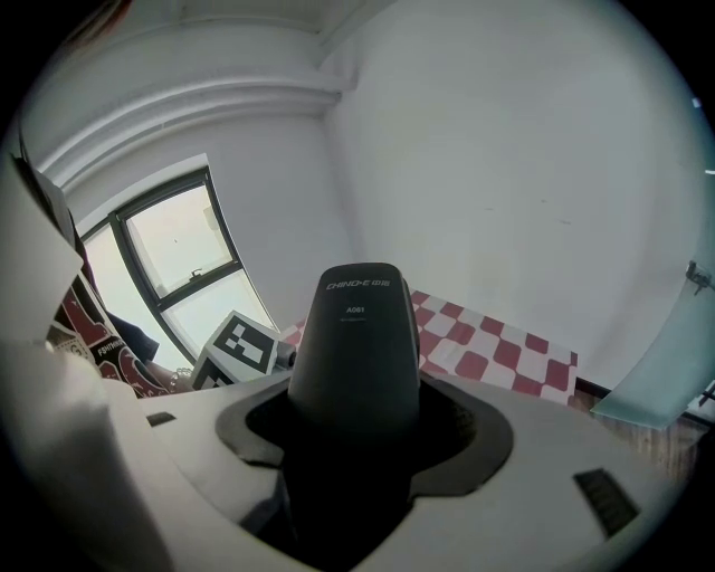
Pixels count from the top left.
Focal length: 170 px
Could you estimate how far the surface at (467, 304) is from the camera?
[a] 0.3m [b] 2.1m [c] 1.1m [d] 0.5m
[c]
Could you estimate how far the surface at (255, 209) is from the camera?
[a] 3.3m [b] 1.9m [c] 1.1m
[c]
Could you estimate how far the surface at (282, 266) is from the camera?
[a] 1.4m [b] 2.9m
[a]
Could you estimate how far the surface at (292, 269) is from the camera?
[a] 1.4m [b] 0.8m
[a]
Could you estimate how far the surface at (331, 165) is from the camera?
[a] 2.9m [b] 12.4m [c] 6.0m [d] 1.4m
[d]
Could you estimate how far the surface at (321, 261) is from the camera?
[a] 1.6m [b] 7.1m [c] 3.4m
[a]
